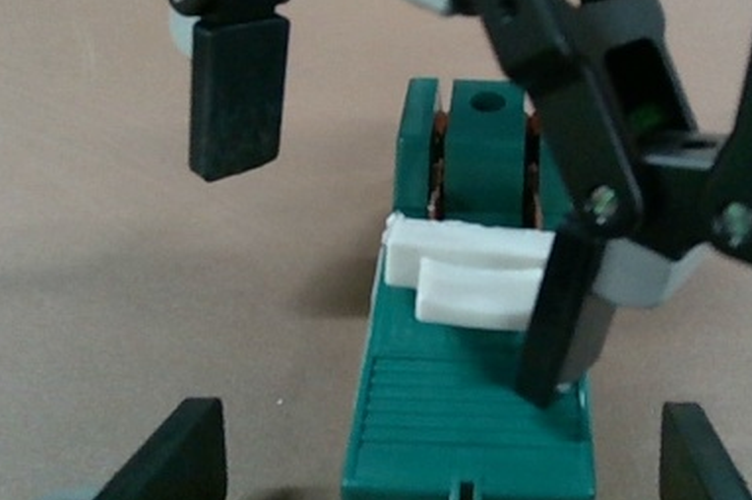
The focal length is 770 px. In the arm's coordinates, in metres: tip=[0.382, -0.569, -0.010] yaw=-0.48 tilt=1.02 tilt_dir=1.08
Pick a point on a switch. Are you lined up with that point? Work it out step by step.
Switch: at (469, 418)
Spot straight below the gripper: (442, 446)
Offset right in the image ≈ 0.007 m
Offset up in the image ≈ -0.015 m, ignoring height (the point only appears above the landing spot because of the viewpoint)
Image right, in the arm's axes = (cos(yaw), sin(yaw)) = (cos(-0.48), sin(-0.48)) = (0.887, -0.462)
Image up, in the arm's axes = (-sin(yaw), cos(yaw)) = (0.462, 0.887)
Move = offset right × image right + offset up × image up = 0.007 × (0.887, -0.462) + (-0.015) × (0.462, 0.887) = (-0.001, -0.017) m
New position = tip + move = (0.382, -0.569) + (-0.001, -0.017) = (0.381, -0.586) m
Distance to move = √((-0.001)² + (-0.017)²) = 0.017 m
Lined up (within 0.02 m)? 0.017 < 0.02, so yes
